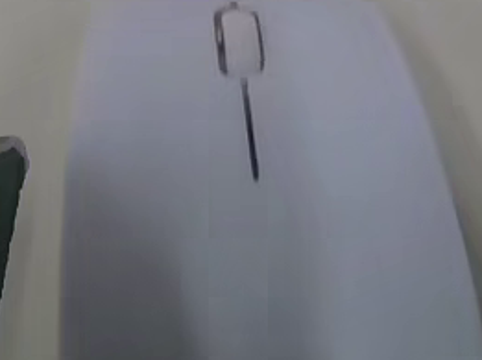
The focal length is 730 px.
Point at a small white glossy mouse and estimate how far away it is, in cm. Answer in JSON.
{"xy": [276, 359], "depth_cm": 8.5}
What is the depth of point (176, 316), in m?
0.088
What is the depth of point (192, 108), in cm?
10.8
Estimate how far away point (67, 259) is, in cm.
9.5
